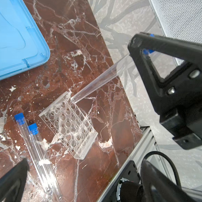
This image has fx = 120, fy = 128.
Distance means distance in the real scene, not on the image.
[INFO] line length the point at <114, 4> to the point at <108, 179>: 25in
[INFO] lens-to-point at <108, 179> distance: 13in
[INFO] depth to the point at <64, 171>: 10in
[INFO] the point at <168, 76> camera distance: 6in
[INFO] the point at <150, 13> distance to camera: 18in
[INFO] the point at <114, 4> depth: 21in
